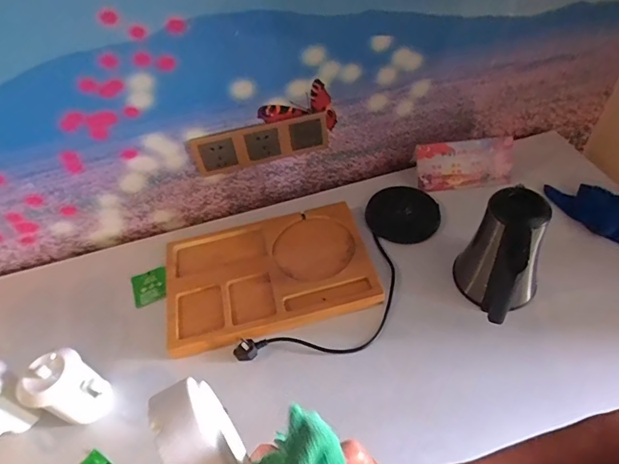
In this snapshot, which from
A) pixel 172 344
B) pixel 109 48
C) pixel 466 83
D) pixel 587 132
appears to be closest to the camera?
pixel 109 48

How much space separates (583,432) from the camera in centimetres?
32.4

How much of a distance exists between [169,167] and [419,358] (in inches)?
19.84

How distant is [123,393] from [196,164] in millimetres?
372

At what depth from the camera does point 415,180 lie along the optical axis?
2.637ft

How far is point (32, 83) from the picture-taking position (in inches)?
23.00

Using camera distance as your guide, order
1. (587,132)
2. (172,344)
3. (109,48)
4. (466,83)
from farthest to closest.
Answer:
(587,132), (466,83), (172,344), (109,48)

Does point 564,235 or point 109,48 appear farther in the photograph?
point 564,235

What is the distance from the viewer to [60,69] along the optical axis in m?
0.578

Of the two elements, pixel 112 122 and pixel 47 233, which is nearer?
pixel 112 122

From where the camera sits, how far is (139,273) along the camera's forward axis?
2.476 ft

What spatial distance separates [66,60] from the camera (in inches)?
22.54

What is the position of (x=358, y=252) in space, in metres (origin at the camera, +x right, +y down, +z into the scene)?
(0.084, 0.035, 0.718)

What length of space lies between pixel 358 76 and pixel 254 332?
1.438ft

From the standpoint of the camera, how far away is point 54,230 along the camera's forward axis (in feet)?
2.465

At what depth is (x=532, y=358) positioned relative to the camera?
0.567m

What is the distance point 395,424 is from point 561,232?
423mm

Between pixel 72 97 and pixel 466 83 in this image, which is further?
pixel 466 83

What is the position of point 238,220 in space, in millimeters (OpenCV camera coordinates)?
(-129, -20, 790)

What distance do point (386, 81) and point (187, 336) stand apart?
0.517 metres

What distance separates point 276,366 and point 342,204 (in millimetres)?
313

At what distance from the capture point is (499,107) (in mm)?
757

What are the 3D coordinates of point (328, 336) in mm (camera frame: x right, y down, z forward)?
(30, 157, 636)
